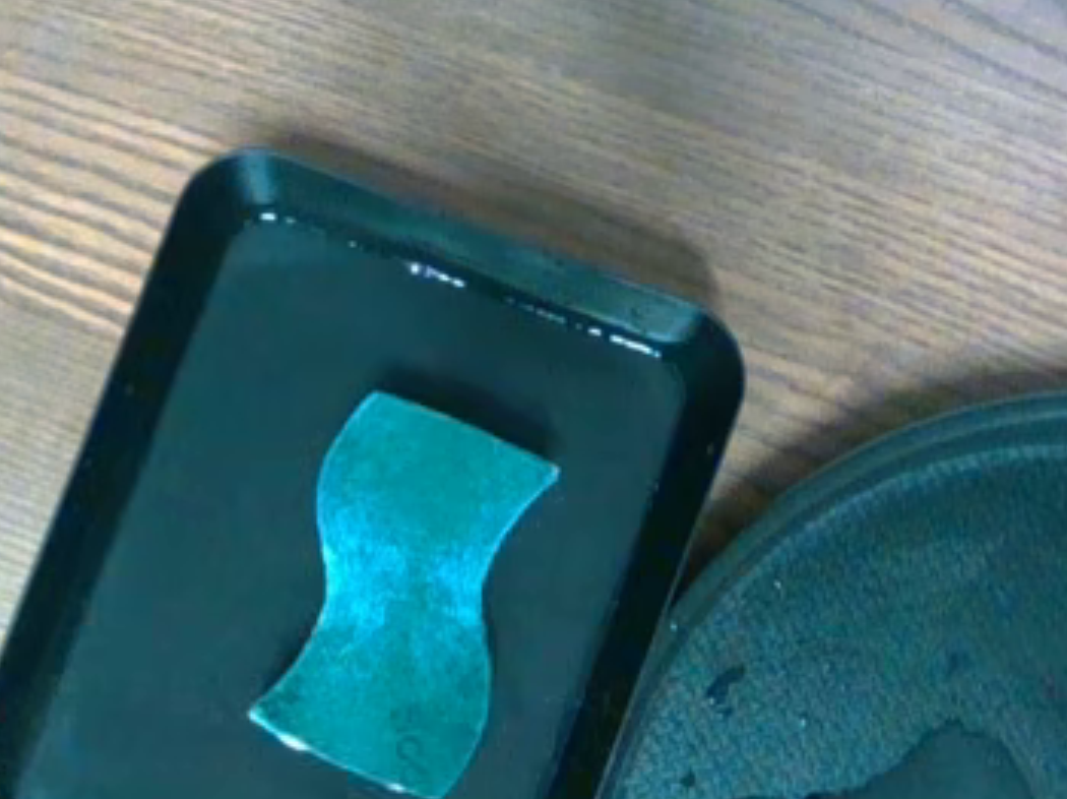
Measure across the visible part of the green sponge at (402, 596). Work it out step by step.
True size ≈ 11.4 cm
Edges: (352, 771), (453, 422)
Size in pixels = sqrt((453 - 352)^2 + (771 - 422)^2) = 363 px
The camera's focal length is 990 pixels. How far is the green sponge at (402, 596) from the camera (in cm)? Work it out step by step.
Distance from the camera = focal length * true size / size in pixels = 990 * 11.4 / 363 = 31.1 cm
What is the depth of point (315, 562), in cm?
34.4
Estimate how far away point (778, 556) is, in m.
0.338
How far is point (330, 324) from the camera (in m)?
0.350
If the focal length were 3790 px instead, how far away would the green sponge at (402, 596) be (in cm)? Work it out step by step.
Distance from the camera = focal length * true size / size in pixels = 3790 * 11.4 / 363 = 119.0 cm
